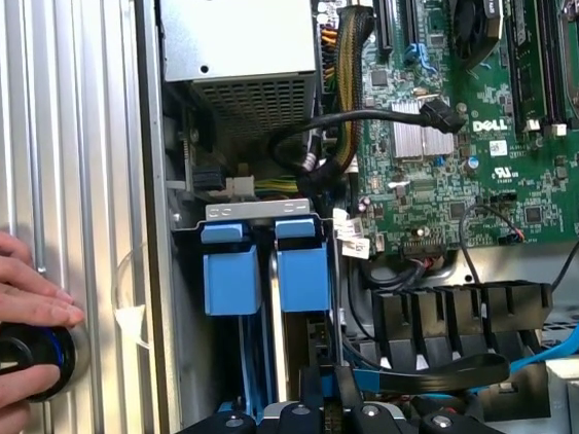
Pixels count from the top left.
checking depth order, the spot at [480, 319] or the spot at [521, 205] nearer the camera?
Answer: the spot at [480, 319]
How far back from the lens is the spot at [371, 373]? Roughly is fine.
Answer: 15 cm
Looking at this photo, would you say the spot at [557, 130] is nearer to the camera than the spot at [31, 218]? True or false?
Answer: true
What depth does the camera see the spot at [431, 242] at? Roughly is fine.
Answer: 31 cm
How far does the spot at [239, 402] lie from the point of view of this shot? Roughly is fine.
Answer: 21 cm
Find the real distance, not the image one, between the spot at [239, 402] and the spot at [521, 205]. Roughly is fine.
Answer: 25 cm
